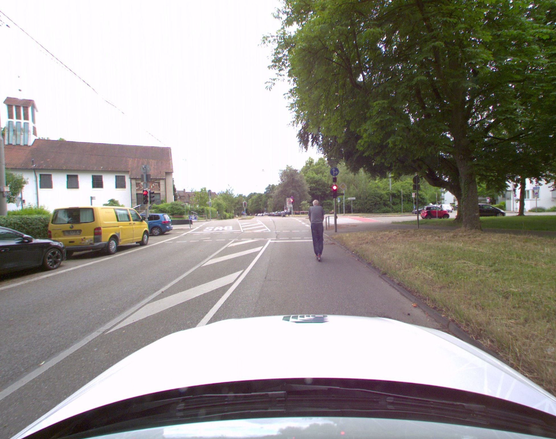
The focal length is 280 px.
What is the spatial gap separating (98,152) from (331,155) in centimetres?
4770

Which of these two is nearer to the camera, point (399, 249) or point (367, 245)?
point (399, 249)

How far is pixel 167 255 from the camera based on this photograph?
1054 cm

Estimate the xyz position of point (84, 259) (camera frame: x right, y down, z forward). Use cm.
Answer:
(-706, 142, 1090)

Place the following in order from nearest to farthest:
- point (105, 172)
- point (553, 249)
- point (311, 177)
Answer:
point (553, 249) < point (105, 172) < point (311, 177)

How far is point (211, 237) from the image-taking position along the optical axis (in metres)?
17.3

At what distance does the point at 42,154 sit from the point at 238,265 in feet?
181

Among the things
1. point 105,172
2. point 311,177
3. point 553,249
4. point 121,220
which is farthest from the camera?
point 311,177

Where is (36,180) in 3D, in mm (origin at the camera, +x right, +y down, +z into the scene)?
(-36839, -5956, 45785)

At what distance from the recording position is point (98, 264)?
955cm

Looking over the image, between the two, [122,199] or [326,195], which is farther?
[326,195]

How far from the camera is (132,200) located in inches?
1909

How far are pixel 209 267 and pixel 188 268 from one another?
0.59m

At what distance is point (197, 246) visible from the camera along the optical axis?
1301cm

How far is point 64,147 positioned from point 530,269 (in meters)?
62.7

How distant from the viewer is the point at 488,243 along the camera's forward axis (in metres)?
7.11

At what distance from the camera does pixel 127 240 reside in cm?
1284

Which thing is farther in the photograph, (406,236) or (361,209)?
(361,209)

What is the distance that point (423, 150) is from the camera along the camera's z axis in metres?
10.6

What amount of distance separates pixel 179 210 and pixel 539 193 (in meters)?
49.9

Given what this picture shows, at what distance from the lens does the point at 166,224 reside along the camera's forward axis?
826 inches

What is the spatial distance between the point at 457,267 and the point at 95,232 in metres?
11.8

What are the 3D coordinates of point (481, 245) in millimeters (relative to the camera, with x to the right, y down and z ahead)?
(5522, 706, 7049)
